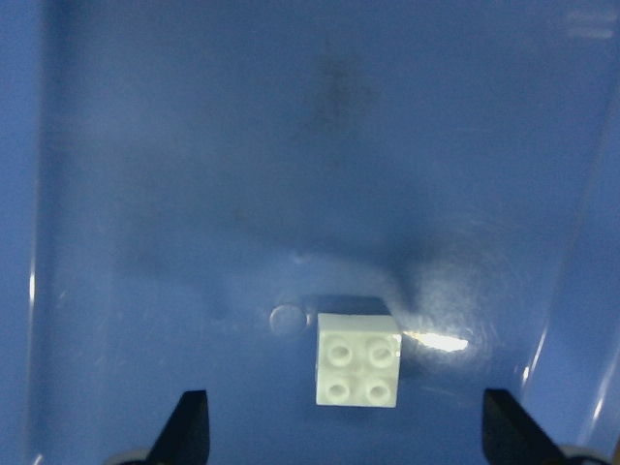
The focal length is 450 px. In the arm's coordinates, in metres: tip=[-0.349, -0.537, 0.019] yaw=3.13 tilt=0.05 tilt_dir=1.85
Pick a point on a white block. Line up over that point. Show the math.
White block: pixel (356, 361)
Going straight down, the gripper lands at: (344, 377)
Offset right in the picture ≈ 0.004 m
Offset up in the picture ≈ 0.006 m
Picture right, in the arm's axes = (cos(yaw), sin(yaw)) = (cos(3.13), sin(3.13)) = (-1.000, 0.012)
Picture up, in the arm's axes = (-sin(yaw), cos(yaw)) = (-0.012, -1.000)
Move = offset right × picture right + offset up × picture up = 0.004 × (-1.000, 0.012) + 0.006 × (-0.012, -1.000) = (-0.004, -0.006) m
New position = tip + move = (-0.349, -0.537) + (-0.004, -0.006) = (-0.353, -0.543) m
Length of the move = √((-0.004)² + (-0.006)²) = 0.007 m
Lined up before moving (within 0.02 m)? 0.007 < 0.02, so yes
